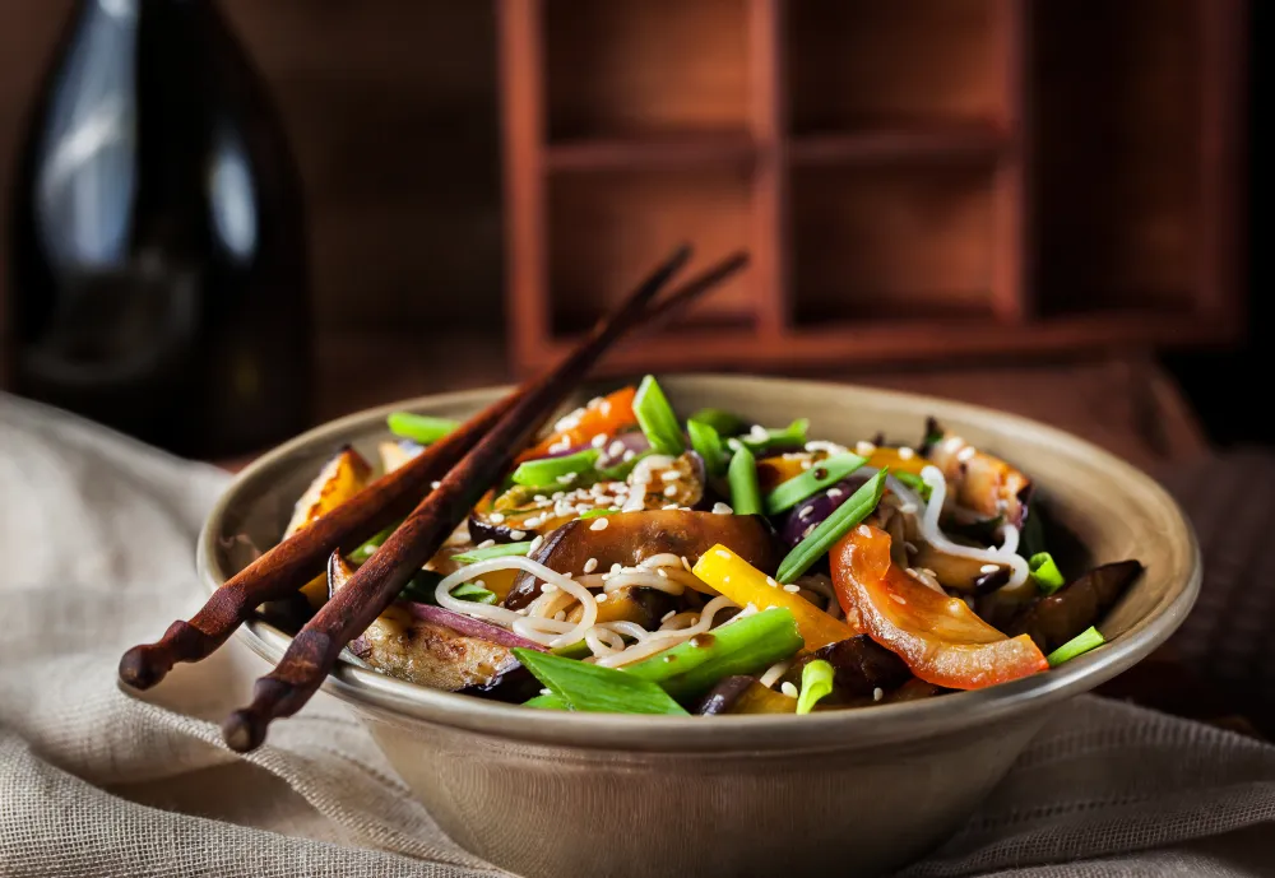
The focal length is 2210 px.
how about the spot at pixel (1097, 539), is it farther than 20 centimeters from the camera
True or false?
true
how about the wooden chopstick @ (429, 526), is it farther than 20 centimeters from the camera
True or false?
true
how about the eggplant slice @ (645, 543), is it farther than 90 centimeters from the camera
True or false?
false
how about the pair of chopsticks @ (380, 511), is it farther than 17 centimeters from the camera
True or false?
true
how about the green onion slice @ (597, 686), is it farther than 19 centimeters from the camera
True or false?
true
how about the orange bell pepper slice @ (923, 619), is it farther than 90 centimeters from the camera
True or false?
false
